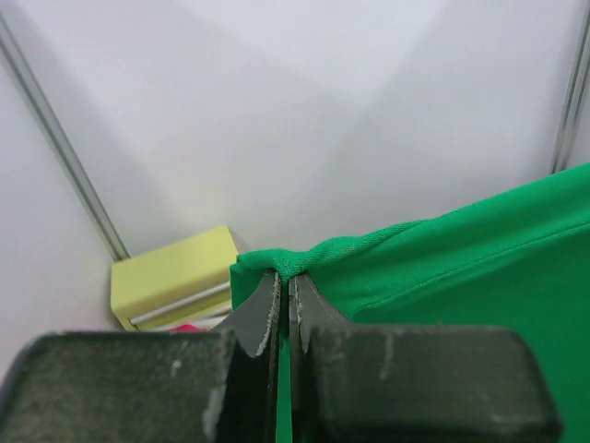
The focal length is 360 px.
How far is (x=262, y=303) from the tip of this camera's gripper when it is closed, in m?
0.052

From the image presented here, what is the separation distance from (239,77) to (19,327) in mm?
568

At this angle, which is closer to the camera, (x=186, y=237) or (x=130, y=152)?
(x=130, y=152)

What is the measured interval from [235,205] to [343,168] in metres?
0.277

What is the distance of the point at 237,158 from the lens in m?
0.817

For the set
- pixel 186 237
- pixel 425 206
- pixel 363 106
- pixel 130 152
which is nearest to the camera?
pixel 130 152

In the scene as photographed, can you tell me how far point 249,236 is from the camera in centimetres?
92.3

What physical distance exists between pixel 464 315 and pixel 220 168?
2.332 ft

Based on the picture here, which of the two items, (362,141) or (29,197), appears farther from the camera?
(362,141)

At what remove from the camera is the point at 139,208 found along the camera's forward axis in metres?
0.821

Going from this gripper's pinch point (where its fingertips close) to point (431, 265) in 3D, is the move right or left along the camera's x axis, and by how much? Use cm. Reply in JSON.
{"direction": "right", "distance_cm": 6.3}

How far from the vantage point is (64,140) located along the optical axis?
0.706m

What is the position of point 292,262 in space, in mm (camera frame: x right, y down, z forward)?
(-1, 15, 136)

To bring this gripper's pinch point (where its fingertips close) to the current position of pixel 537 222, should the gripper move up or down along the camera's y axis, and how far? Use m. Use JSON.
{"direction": "up", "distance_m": 0.019}

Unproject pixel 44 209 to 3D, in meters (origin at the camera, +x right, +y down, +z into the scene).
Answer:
(-0.430, -0.023, 0.614)

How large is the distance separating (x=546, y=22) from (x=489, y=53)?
5.67 inches

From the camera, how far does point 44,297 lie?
55.3cm

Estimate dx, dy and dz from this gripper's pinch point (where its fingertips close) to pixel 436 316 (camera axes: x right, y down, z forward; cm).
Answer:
(7.1, 2.6, 2.4)

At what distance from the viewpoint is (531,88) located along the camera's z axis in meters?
0.899

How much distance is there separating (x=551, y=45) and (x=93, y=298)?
3.822ft

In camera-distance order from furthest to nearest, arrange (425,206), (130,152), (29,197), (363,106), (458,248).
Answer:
(425,206) > (363,106) > (130,152) > (29,197) > (458,248)

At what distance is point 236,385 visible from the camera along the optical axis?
38 millimetres

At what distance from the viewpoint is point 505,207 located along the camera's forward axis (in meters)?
0.152

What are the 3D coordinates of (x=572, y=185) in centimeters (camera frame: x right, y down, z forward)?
(11.8, -1.6, 15.3)

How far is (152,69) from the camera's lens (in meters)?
0.694

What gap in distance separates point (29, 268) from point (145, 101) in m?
0.371

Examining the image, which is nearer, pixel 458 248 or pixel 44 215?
pixel 458 248
